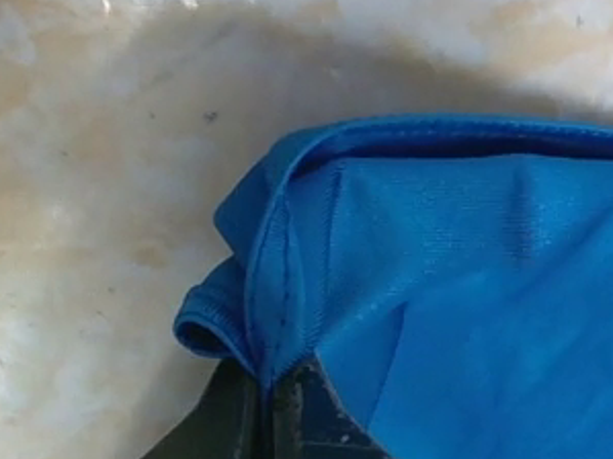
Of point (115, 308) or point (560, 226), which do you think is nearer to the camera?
point (115, 308)

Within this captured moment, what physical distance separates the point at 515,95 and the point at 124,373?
0.095 metres

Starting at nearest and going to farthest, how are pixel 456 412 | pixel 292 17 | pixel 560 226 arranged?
pixel 292 17, pixel 560 226, pixel 456 412

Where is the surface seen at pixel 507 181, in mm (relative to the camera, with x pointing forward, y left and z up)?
(182, -41, 10)

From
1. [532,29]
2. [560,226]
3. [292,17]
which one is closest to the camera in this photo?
[292,17]

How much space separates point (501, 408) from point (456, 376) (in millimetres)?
22

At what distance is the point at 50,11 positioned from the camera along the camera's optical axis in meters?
0.132

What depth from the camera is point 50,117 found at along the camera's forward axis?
141mm

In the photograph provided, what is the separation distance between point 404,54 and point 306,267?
42mm

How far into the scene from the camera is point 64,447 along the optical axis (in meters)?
0.181

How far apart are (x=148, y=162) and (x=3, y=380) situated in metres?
0.052

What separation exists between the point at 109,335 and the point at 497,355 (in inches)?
3.76

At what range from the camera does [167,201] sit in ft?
0.519

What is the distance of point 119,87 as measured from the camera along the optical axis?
0.143 m

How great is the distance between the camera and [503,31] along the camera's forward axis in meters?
0.166

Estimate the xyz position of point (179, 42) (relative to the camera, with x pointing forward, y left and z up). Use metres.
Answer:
(0.143, 0.021, 0.030)

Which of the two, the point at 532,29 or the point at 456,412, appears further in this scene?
the point at 456,412

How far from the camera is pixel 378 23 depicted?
155 mm

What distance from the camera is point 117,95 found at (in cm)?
14.4

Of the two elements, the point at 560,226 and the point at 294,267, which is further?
the point at 560,226

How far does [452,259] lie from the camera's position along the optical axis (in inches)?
7.31

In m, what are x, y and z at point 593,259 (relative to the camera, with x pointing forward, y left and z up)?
(0.206, -0.066, -0.007)

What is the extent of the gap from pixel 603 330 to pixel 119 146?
5.37 inches
